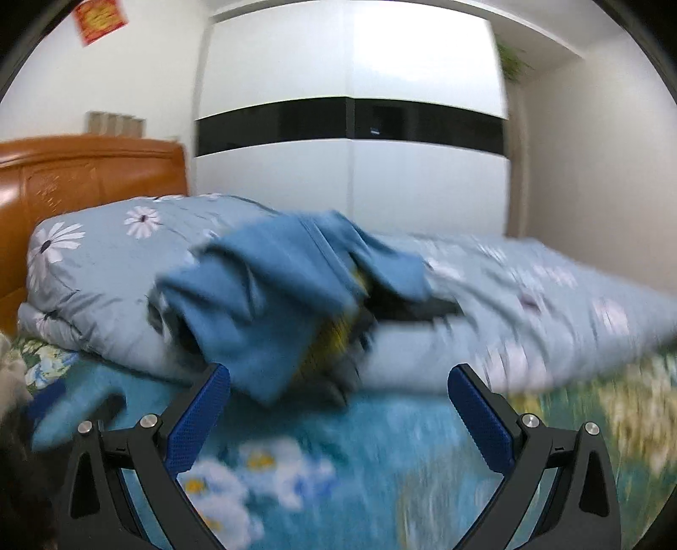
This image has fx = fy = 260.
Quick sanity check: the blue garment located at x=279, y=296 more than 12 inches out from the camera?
no
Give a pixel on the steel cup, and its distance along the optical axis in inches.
This photo doesn't show any steel cup.
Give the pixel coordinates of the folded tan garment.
I don't see a folded tan garment.
